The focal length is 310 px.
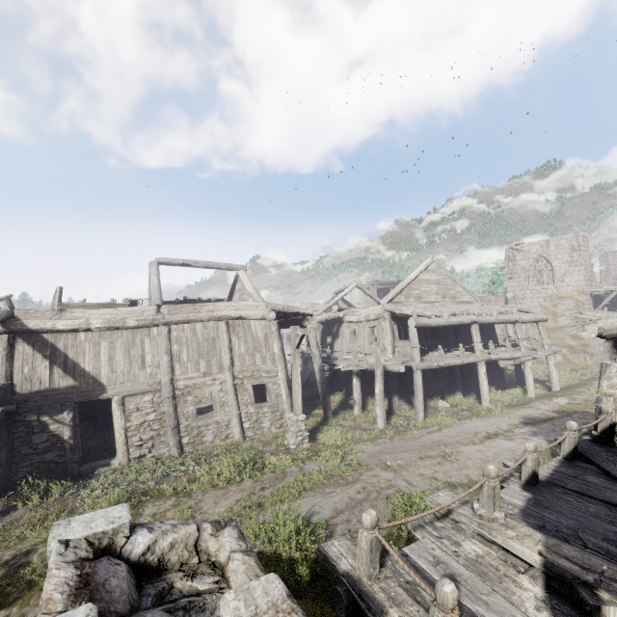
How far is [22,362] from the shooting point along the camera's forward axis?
33.8 ft

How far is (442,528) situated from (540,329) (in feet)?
67.9

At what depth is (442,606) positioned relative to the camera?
107 inches

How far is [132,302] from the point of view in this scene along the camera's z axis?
1311cm

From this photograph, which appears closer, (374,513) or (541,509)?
(374,513)

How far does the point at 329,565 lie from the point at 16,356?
11873 millimetres

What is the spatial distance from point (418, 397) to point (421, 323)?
3.75 m

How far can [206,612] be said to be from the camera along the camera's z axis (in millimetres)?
2131

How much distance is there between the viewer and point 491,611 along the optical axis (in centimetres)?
341

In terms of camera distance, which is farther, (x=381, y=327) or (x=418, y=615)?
(x=381, y=327)

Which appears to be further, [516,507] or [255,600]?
[516,507]

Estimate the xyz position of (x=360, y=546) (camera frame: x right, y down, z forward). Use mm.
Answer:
(635, 2928, 3801)

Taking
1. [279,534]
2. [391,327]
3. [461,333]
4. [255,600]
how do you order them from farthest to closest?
[461,333], [391,327], [279,534], [255,600]

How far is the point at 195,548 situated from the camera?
8.32 ft

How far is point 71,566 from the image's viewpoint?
6.35ft

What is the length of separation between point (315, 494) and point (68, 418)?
8756mm

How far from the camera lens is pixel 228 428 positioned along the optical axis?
13.0m

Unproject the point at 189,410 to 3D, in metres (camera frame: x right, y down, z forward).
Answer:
(-4.79, 4.09, 12.41)

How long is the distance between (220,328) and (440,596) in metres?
11.9

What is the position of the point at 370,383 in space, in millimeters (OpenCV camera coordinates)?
(3820, 4590, 18953)

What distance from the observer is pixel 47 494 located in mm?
9266

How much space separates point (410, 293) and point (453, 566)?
16471 mm

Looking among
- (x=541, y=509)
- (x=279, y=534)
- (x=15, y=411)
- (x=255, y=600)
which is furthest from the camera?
(x=15, y=411)
